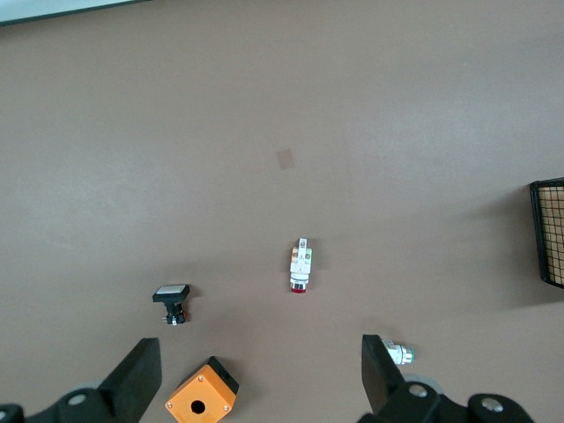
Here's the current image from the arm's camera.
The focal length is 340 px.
the red button at pixel <300, 267> lateral offset from the jaws (cm; count right as positive): 3.3
jaw tips to the red button at pixel <300, 267> forward along the gripper's axis (cm): 34.6
